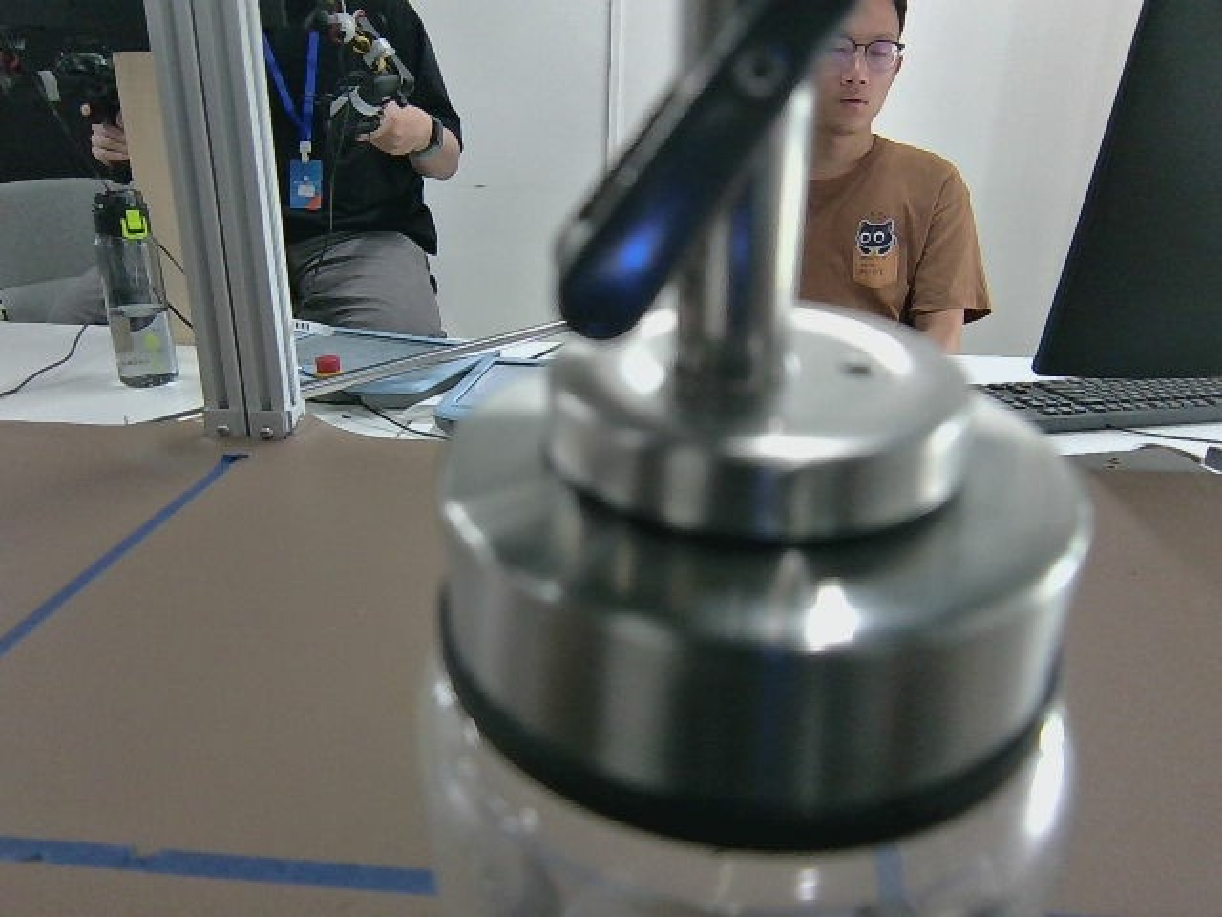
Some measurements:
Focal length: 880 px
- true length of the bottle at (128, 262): 24.2cm.
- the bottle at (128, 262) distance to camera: 106.7cm.
